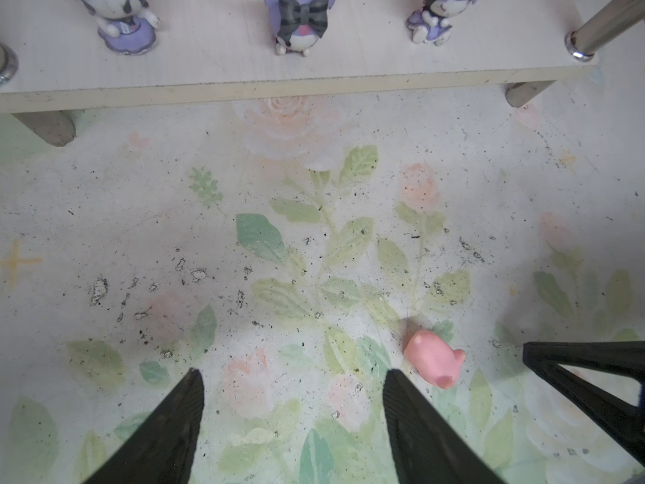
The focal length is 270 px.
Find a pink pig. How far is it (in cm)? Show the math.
Pixel: (435, 360)
Edges: (408, 344), (459, 374)
Apparent span = sqrt((459 - 408)^2 + (374 - 344)^2) = 59 px
Physical span: about 4.6 cm
Depth = focal length * physical span / apparent span = 270 * 4.6 / 59 = 21.1 cm
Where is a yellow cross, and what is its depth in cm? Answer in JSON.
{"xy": [8, 263], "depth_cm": 19.1}
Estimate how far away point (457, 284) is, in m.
0.25
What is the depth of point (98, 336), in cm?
19.2
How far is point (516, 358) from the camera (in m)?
0.25
